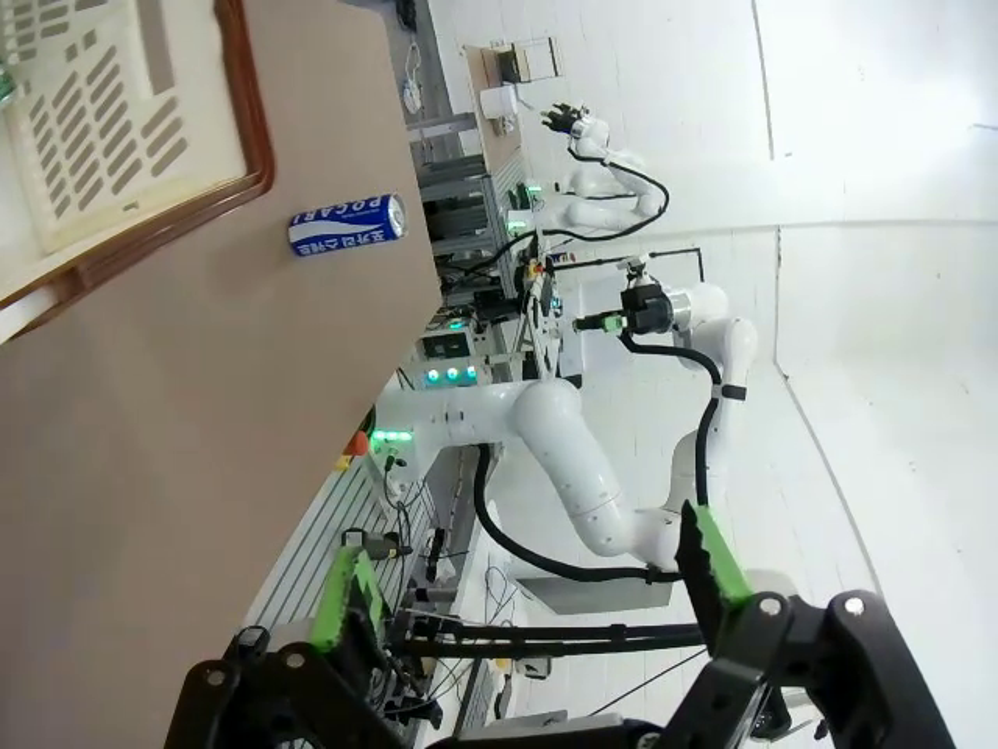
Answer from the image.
The real width of the blue can is roughly 0.048 m.
The blue can appears at a camera distance of 0.590 m.
